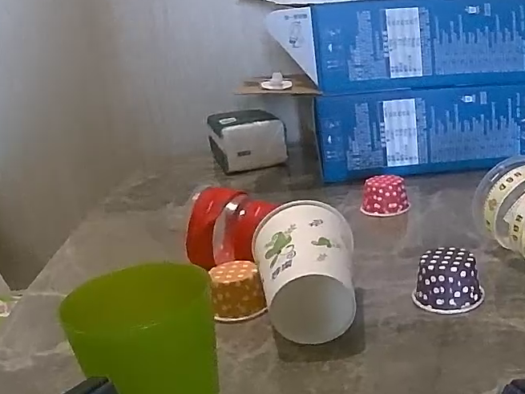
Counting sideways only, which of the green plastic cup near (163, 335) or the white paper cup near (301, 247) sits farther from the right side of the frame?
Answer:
the green plastic cup
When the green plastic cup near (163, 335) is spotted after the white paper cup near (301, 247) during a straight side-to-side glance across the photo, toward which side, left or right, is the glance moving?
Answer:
left
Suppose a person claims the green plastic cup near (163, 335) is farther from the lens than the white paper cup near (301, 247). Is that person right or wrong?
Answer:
wrong
